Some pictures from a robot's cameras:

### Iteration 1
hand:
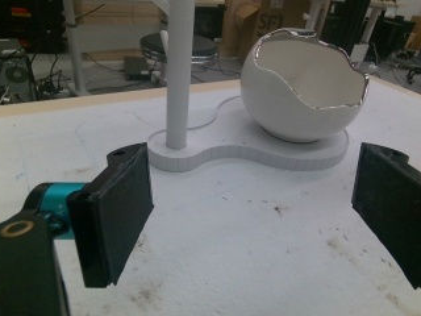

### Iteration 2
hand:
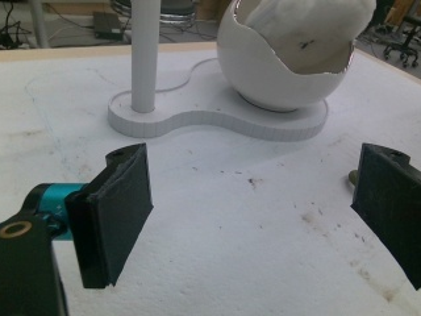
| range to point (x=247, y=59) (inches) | 9.9 |
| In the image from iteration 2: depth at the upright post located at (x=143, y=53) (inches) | 8.8 |
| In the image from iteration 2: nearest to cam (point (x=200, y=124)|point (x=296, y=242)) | point (x=296, y=242) |
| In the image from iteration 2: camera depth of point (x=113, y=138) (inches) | 9.6 |
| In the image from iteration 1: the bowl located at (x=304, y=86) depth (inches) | 14.4 |
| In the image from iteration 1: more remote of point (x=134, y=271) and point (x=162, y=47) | point (x=162, y=47) |
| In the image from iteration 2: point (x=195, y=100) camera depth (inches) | 11.3 |
